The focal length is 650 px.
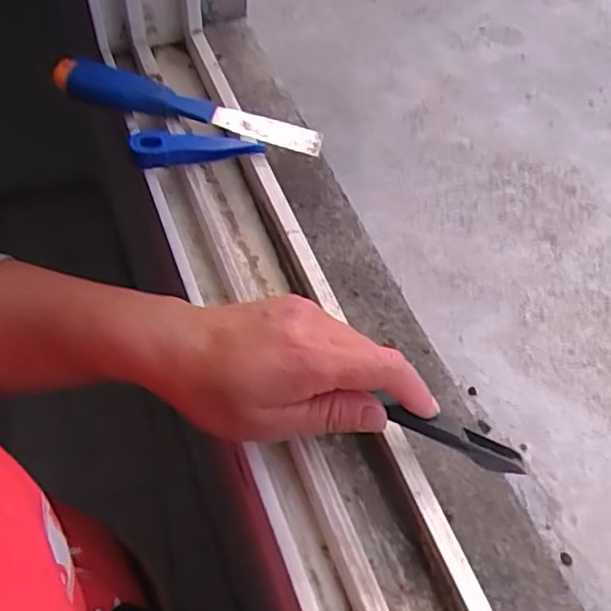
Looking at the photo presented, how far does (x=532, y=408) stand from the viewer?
7.171ft

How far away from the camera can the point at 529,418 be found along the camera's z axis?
2203 millimetres

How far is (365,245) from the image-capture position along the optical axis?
434 mm

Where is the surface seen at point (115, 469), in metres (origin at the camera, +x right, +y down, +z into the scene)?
(-0.363, 0.314, 1.250)

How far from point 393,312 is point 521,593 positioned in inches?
6.71

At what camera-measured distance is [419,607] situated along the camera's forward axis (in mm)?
311

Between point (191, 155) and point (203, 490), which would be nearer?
point (191, 155)

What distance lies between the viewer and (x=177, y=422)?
3.903 ft

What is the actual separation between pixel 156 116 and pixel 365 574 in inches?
12.19

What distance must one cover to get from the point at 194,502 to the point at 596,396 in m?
1.627

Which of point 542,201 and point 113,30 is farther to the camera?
point 542,201

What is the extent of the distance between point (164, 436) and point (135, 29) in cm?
86.3

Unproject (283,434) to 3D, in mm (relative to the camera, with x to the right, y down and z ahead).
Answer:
(-10, 61, 309)

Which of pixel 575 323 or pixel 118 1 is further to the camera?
pixel 575 323

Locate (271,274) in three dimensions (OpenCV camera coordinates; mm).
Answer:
(-21, -20, 407)

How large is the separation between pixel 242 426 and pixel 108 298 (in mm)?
104

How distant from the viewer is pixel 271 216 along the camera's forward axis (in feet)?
1.371

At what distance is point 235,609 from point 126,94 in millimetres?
1050

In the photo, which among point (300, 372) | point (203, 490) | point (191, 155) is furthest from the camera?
point (203, 490)

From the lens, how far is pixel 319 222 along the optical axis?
17.60 inches

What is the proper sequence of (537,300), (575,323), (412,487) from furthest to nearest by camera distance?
1. (537,300)
2. (575,323)
3. (412,487)

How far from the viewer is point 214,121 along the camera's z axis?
446 mm

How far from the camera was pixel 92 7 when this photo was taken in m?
0.464
